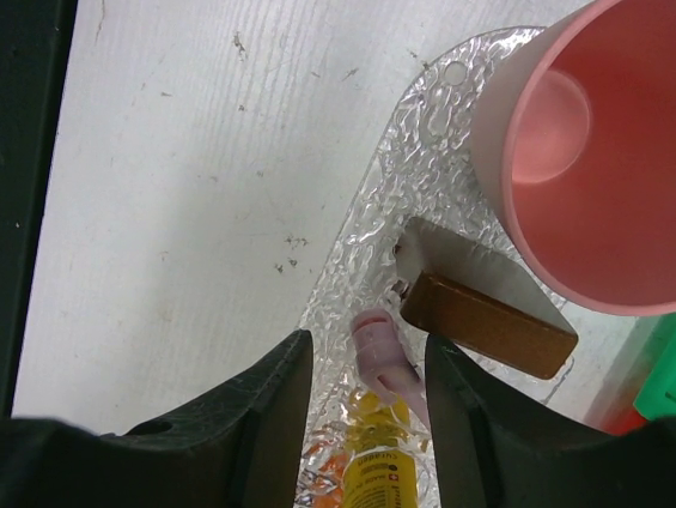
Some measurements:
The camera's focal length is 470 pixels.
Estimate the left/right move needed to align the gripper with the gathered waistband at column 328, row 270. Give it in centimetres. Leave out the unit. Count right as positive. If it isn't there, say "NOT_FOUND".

NOT_FOUND

How far forward, along the gripper's axis, is the pink cup from the tips of the jaws, in centimetres? Leave out the unit. If it isn't there, say "NOT_FOUND".

7.6

